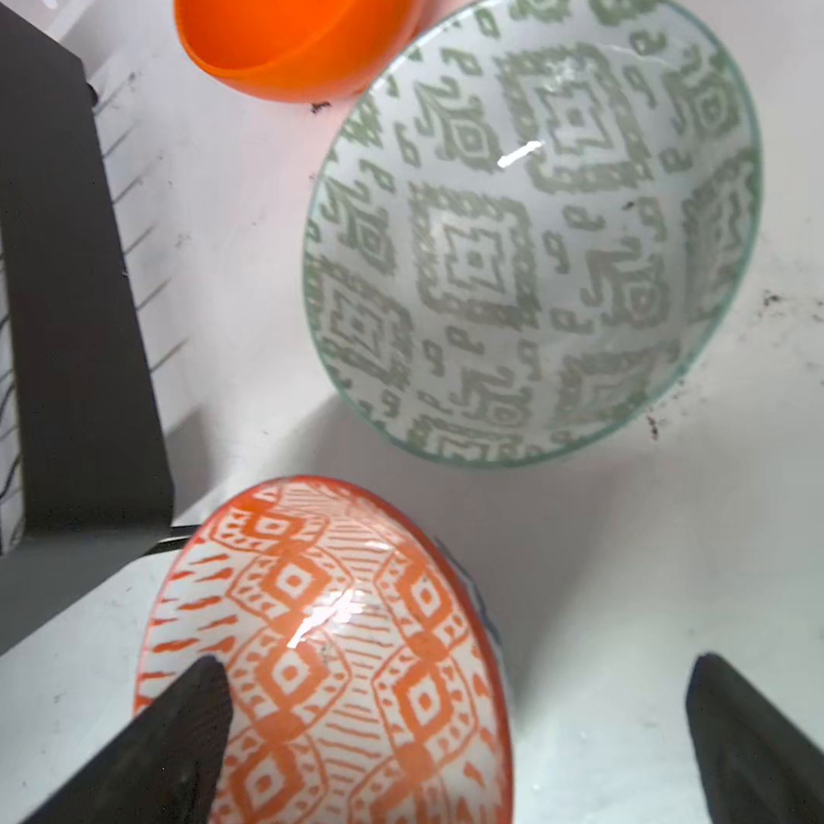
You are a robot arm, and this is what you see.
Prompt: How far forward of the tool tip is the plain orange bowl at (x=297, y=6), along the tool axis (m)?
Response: 0.205

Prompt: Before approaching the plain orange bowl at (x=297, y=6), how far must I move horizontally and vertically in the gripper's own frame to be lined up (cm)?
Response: 7.2 to the left; 12.5 up

